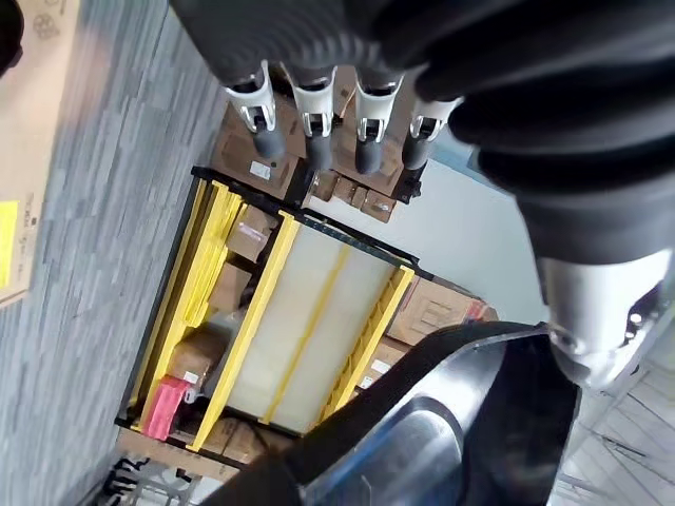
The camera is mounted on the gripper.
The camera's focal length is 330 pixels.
- Report the point-to-point distance between the surface at column 196, row 180 and the surface at column 248, row 232. [meters] Reply in plain English.
- Going straight from the surface at column 196, row 180 to the surface at column 248, row 232 covers 0.4 m.
- how far away is the surface at column 248, row 232 from the camera in this shot
[meters] Reply in plain English.
- The distance between the lens and the surface at column 248, row 232 is 1.6 m.
- am i right that the surface at column 435, row 289 is further from camera than the surface at column 96, row 100
- Yes.
- Depth estimate for the surface at column 196, row 180, please. [meters] Reply in plain English.
- The estimated depth of the surface at column 196, row 180 from the camera is 1.7 m.
- Find the depth of the surface at column 68, row 166. [meters] Reply in plain English.
- In this image, the depth of the surface at column 68, row 166 is roughly 0.9 m.
- Find the depth of the surface at column 403, row 329. [meters] Reply in plain English.
- Seen from the camera, the surface at column 403, row 329 lies at a depth of 1.9 m.
- Along the viewing direction, how far away is the surface at column 218, row 260? [meters] Reply in plain English.
- The surface at column 218, row 260 appears at a camera distance of 1.7 m.
